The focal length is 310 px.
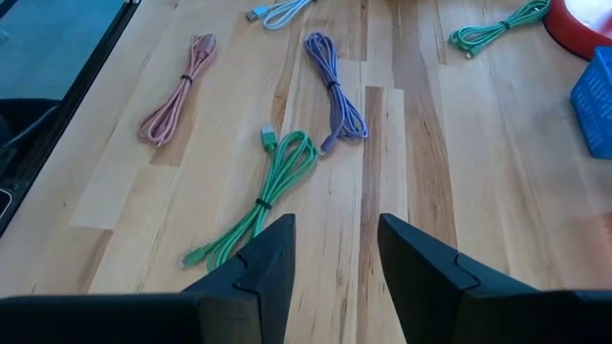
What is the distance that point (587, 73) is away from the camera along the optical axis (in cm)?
33.3

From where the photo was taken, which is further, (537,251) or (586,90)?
(586,90)

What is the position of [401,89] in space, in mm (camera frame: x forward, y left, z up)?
(363, -104, 97)

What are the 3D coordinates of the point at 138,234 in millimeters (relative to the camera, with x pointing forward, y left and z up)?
(276, 156, -56)

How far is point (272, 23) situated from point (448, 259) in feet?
1.354

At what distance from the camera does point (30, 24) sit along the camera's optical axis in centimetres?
164.2

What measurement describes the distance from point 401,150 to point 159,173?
0.246 m

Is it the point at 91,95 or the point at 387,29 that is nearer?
the point at 91,95

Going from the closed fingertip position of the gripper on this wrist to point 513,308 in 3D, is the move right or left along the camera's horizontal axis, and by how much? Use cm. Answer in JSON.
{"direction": "right", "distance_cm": 1.9}

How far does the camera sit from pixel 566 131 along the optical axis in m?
0.340

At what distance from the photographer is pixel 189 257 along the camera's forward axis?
0.263m

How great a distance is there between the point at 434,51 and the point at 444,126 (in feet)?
0.392

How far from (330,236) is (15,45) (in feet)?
6.918

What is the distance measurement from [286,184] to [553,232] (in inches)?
9.94

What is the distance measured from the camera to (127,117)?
0.336 meters

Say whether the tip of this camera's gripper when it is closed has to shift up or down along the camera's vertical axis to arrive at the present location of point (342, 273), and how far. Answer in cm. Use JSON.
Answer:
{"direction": "down", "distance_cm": 6.9}

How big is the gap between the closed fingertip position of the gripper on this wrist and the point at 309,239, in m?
0.175

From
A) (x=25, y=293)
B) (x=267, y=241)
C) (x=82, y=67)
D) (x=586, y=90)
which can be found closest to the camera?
(x=267, y=241)

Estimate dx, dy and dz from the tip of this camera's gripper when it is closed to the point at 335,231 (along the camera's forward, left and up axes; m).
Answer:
(0.172, -0.010, -0.036)

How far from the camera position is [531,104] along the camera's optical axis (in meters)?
0.356

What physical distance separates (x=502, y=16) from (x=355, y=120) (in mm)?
292

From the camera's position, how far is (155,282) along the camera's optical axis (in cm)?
25.8

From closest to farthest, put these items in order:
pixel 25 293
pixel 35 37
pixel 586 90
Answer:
pixel 25 293, pixel 586 90, pixel 35 37

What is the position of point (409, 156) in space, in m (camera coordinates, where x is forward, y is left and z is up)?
(0.321, -0.101, 0.016)

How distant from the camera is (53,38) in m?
1.591

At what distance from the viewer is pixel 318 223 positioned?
0.285m

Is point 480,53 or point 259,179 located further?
point 480,53
